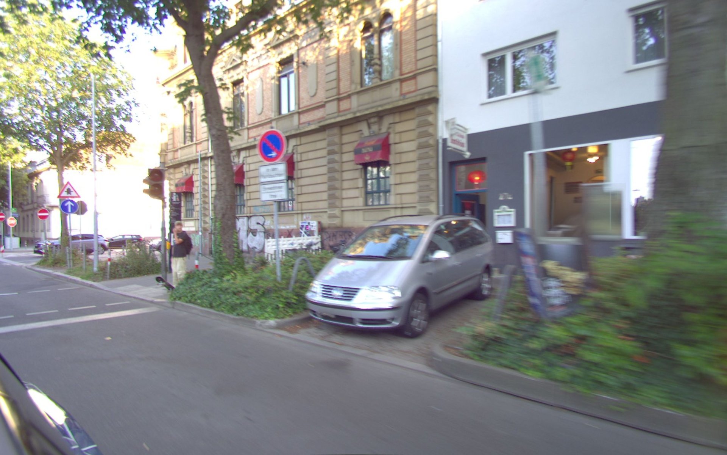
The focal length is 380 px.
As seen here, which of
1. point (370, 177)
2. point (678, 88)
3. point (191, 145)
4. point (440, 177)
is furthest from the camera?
point (191, 145)

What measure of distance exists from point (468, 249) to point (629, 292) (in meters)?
3.06

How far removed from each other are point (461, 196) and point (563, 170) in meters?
5.41

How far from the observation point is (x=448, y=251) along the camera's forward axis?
569cm

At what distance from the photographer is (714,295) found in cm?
258

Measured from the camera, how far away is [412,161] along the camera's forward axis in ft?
38.5

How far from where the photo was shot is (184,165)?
68.4ft

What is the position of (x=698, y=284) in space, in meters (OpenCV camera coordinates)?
(2.48, 0.41, 2.75)

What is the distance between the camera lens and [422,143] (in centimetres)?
1138

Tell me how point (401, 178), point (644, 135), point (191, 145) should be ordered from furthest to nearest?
point (191, 145) → point (401, 178) → point (644, 135)

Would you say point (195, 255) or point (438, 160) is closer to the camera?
point (195, 255)

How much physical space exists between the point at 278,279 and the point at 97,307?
159 inches

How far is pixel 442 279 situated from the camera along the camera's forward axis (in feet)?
19.1

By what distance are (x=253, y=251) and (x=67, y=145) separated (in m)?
17.7

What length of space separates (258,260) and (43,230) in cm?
4640

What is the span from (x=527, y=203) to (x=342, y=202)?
6274 millimetres

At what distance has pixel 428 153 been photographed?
11.2 m

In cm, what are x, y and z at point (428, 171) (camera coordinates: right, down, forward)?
(210, -159, 1120)

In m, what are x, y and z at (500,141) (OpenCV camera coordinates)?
(3.81, -2.19, 10.11)

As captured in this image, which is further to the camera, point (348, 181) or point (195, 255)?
point (348, 181)

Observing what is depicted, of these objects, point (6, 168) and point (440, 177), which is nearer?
point (440, 177)

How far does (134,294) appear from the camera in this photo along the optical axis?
9.83m

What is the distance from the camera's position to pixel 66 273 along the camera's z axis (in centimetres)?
1466
